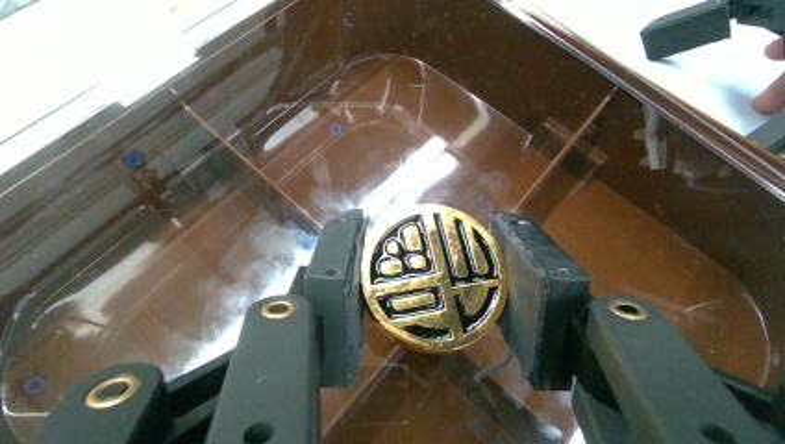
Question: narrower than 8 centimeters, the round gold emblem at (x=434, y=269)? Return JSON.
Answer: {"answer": true}

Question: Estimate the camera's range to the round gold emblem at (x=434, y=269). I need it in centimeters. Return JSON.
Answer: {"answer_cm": 9}

